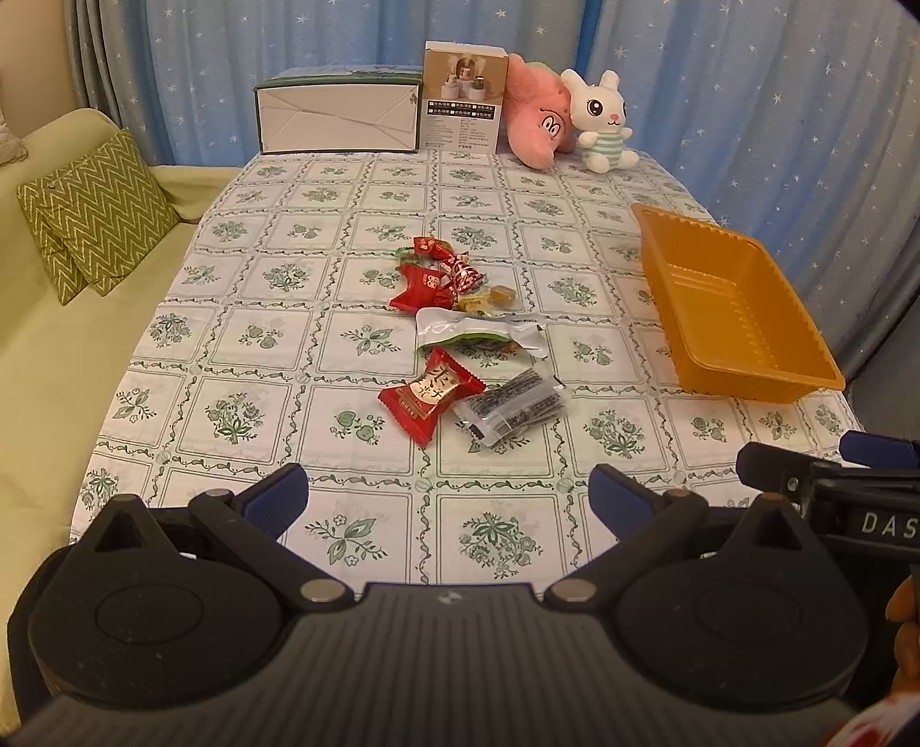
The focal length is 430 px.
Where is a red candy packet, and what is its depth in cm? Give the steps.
Pixel: (428, 393)
Edge pixels: (398, 423), (459, 365)
Span in pixels = sqrt((459 - 398)**2 + (423 - 365)**2) = 84 px
Physical span ~ 6.4 cm
Distance from the camera = focal length * physical span / span in pixels = 430 * 6.4 / 84 = 32.8 cm
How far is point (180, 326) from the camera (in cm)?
36.6
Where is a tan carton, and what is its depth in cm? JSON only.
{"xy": [465, 97], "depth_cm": 60.8}
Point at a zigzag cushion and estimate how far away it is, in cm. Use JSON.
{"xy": [98, 214], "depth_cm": 81.7}
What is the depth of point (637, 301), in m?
0.447
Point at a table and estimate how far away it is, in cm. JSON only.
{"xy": [374, 528], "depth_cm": 26.9}
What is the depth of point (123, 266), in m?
0.913
